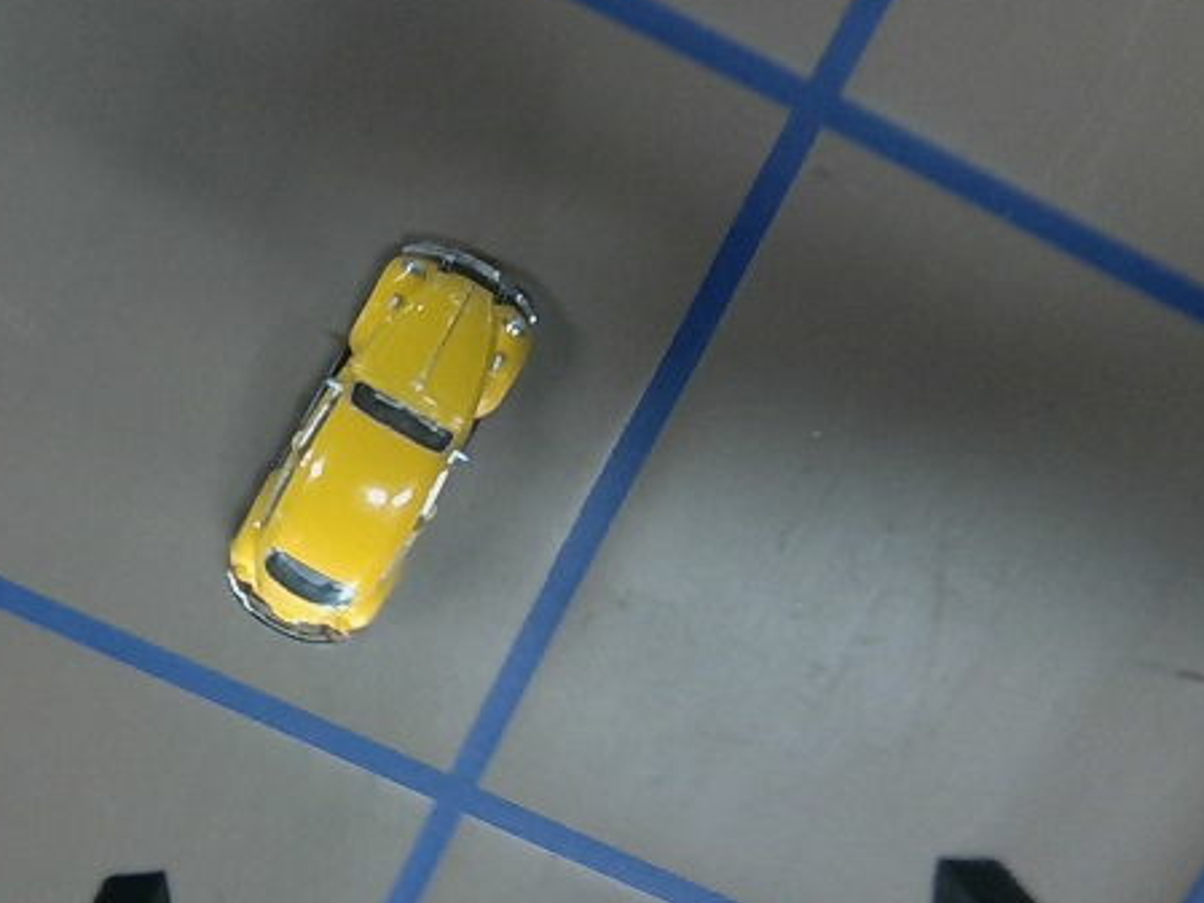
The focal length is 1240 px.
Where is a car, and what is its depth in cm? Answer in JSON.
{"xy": [441, 338], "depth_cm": 34.3}
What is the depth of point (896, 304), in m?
0.369
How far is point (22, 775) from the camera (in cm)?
40.2
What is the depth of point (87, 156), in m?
0.360
